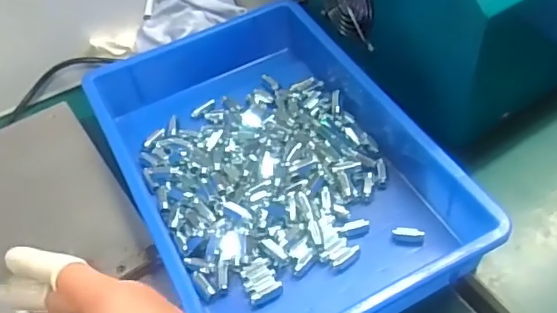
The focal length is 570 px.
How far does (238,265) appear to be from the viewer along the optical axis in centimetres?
48.0

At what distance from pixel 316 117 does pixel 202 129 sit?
0.118 meters

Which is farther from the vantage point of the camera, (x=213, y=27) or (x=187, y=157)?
(x=213, y=27)

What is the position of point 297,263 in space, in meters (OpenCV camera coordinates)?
(0.016, 0.090, 0.476)

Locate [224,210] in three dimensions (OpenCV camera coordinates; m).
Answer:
(-0.047, 0.047, 0.499)

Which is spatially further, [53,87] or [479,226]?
[53,87]

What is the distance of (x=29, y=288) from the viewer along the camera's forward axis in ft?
1.227

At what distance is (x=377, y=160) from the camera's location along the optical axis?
1.776ft

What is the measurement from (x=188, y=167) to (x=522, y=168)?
1.057 ft

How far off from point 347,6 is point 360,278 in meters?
0.277

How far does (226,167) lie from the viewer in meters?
0.525

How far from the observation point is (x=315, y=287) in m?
0.469

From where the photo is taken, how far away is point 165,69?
0.624m

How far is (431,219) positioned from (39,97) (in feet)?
1.449

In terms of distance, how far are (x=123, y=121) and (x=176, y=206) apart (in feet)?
0.521

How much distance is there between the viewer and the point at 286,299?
0.462 m

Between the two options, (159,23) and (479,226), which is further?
(159,23)

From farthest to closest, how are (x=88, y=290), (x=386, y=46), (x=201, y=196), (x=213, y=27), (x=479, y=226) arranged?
(x=213, y=27) > (x=386, y=46) > (x=201, y=196) > (x=479, y=226) > (x=88, y=290)

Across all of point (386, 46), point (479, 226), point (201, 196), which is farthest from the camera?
point (386, 46)

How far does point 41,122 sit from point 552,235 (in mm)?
508

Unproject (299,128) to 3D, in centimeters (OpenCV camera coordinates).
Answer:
(2.1, -2.8, 56.6)

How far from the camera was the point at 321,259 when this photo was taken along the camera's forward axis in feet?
1.570

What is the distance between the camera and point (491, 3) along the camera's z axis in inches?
17.14
